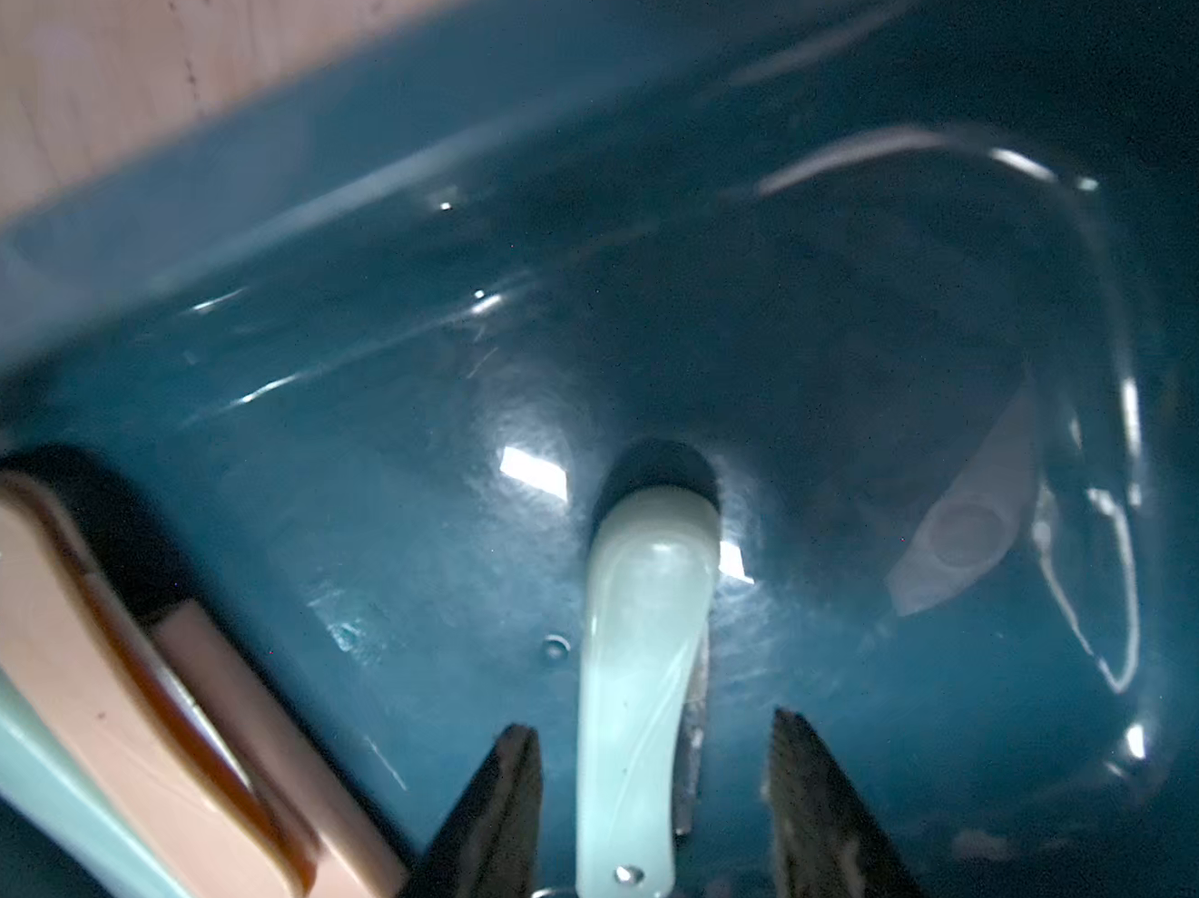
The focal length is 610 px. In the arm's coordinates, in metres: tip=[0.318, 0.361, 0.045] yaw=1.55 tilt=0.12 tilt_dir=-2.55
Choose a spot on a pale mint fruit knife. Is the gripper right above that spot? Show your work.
Pale mint fruit knife: pixel (641, 692)
Going straight down, the gripper lands at: (668, 698)
Error right in the picture ≈ -0.005 m
Error up in the picture ≈ 0.001 m
Picture right, in the arm's axes = (cos(yaw), sin(yaw)) = (cos(1.55), sin(1.55)) = (0.021, 1.000)
Picture up, in the arm's axes = (-sin(yaw), cos(yaw)) = (-1.000, 0.021)
Move = error right * picture right + error up * picture up = -0.005 * (0.021, 1.000) + 0.001 * (-1.000, 0.021) = (-0.001, -0.005) m
Target = tip + move = (0.318, 0.361) + (-0.001, -0.005) = (0.317, 0.356) m
Distance to move = sqrt((-0.001)^2 + (-0.005)^2) = 0.005 m
Lined up (within 0.02 m)? 0.005 < 0.02, so yes
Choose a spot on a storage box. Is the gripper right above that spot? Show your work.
Storage box: pixel (462, 194)
Going straight down, the gripper lands at: (668, 698)
Error right in the picture ≈ -0.032 m
Error up in the picture ≈ 0.078 m
Picture right, in the arm's axes = (cos(yaw), sin(yaw)) = (cos(1.55), sin(1.55)) = (0.021, 1.000)
Picture up, in the arm's axes = (-sin(yaw), cos(yaw)) = (-1.000, 0.021)
Move = error right * picture right + error up * picture up = -0.032 * (0.021, 1.000) + 0.078 * (-1.000, 0.021) = (-0.079, -0.030) m
Target = tip + move = (0.318, 0.361) + (-0.079, -0.030) = (0.239, 0.331) m
Distance to move = sqrt((-0.079)^2 + (-0.030)^2) = 0.085 m
Lined up (within 0.02 m)? 0.085 >= 0.02, so no
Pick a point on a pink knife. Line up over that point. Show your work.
Pink knife: pixel (113, 713)
Going straight down, the gripper lands at: (668, 698)
Error right in the picture ≈ -0.096 m
Error up in the picture ≈ -0.002 m
Picture right, in the arm's axes = (cos(yaw), sin(yaw)) = (cos(1.55), sin(1.55)) = (0.021, 1.000)
Picture up, in the arm's axes = (-sin(yaw), cos(yaw)) = (-1.000, 0.021)
Move = error right * picture right + error up * picture up = -0.096 * (0.021, 1.000) + (-0.002) * (-1.000, 0.021) = (0.000, -0.096) m
Target = tip + move = (0.318, 0.361) + (0.000, -0.096) = (0.318, 0.265) m
Distance to move = sqrt(0.000^2 + (-0.096)^2) = 0.096 m
Lined up before moving (within 0.02 m)? 0.096 >= 0.02, so no
